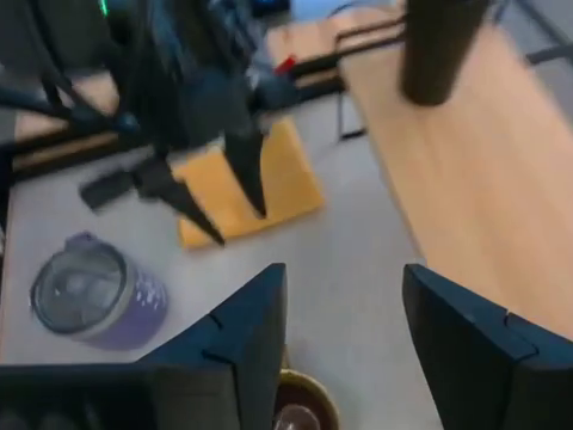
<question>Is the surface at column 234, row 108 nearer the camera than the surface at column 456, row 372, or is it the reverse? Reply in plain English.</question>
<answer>The surface at column 456, row 372, I think.</answer>
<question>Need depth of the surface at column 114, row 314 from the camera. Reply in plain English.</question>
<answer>Around 15.8 inches.</answer>
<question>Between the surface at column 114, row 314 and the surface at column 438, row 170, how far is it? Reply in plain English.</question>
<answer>Somewhere around 13.8 inches.</answer>
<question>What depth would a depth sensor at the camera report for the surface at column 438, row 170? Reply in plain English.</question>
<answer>I'd say 14.4 inches.</answer>
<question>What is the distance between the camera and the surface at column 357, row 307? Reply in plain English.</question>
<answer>The surface at column 357, row 307 sits about 18.4 inches away.</answer>
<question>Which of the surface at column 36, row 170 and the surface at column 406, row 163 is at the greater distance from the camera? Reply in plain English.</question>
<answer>I think the surface at column 36, row 170.</answer>
